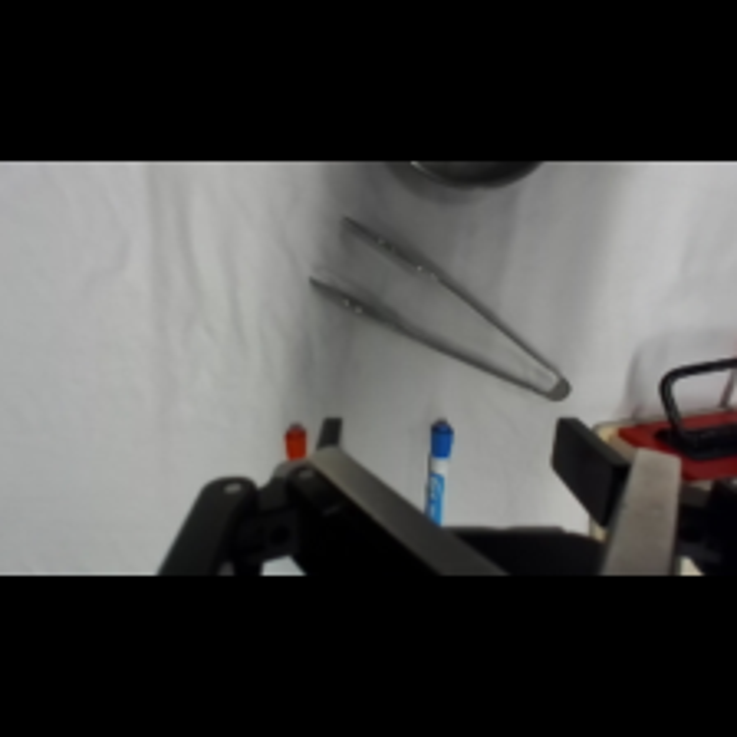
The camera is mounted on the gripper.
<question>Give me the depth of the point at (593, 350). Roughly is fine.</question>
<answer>346 millimeters.</answer>
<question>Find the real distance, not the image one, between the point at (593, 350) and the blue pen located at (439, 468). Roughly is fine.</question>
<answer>170 millimeters.</answer>
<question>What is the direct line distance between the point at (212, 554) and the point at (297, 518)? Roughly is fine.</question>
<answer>28 millimeters.</answer>
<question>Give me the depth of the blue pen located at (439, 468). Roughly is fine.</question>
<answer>360 millimeters.</answer>
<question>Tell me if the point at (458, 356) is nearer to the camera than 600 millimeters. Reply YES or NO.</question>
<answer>YES.</answer>
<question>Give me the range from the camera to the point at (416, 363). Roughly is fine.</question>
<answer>342 millimeters.</answer>
